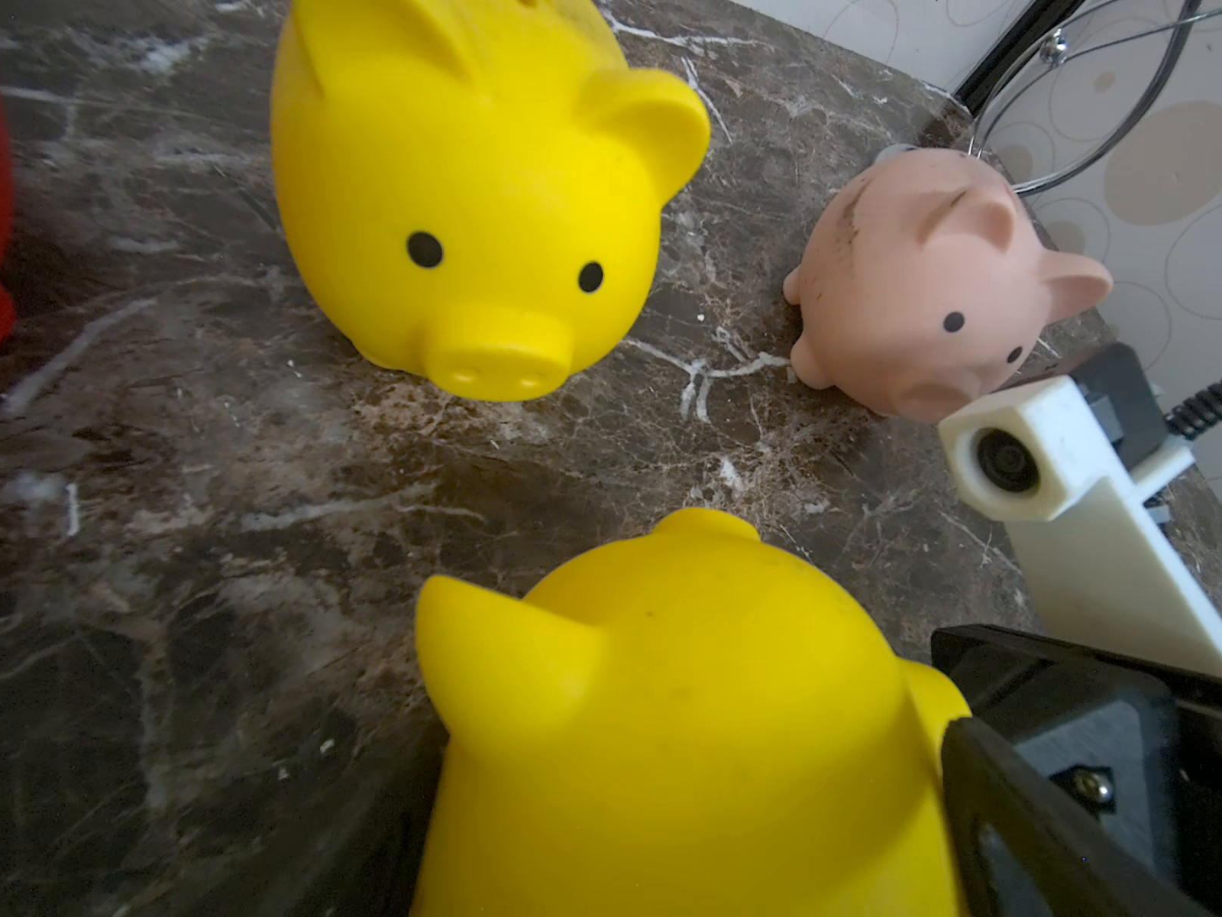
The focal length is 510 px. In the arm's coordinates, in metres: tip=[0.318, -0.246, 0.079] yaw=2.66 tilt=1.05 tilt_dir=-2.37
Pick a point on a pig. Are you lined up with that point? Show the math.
Pig: at (481, 157)
Where the gripper would land if it went straight down: (687, 748)
Gap right in the picture ≈ -0.057 m
Gap up in the picture ≈ 0.101 m
Picture right, in the arm's axes = (cos(yaw), sin(yaw)) = (cos(2.66), sin(2.66)) = (-0.886, 0.463)
Picture up, in the arm's axes = (-sin(yaw), cos(yaw)) = (-0.463, -0.886)
Move = gap right × picture right + gap up × picture up = -0.057 × (-0.886, 0.463) + 0.101 × (-0.463, -0.886) = (0.004, -0.116) m
New position = tip + move = (0.318, -0.246) + (0.004, -0.116) = (0.322, -0.362) m
Length of the move = √(0.004² + (-0.116)²) = 0.116 m
Lined up (within 0.02 m)? 0.116 ≥ 0.02, so no
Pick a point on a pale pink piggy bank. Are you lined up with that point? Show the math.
Pale pink piggy bank: at (929, 284)
Where the gripper would land if it went straight down: (687, 748)
Gap right in the picture ≈ 0.101 m
Gap up in the picture ≈ 0.149 m
Picture right, in the arm's axes = (cos(yaw), sin(yaw)) = (cos(2.66), sin(2.66)) = (-0.886, 0.463)
Picture up, in the arm's axes = (-sin(yaw), cos(yaw)) = (-0.463, -0.886)
Move = gap right × picture right + gap up × picture up = 0.101 × (-0.886, 0.463) + 0.149 × (-0.463, -0.886) = (-0.158, -0.085) m
New position = tip + move = (0.318, -0.246) + (-0.158, -0.085) = (0.160, -0.331) m
Length of the move = √((-0.158)² + (-0.085)²) = 0.179 m
Lined up (within 0.02 m)? 0.179 ≥ 0.02, so no
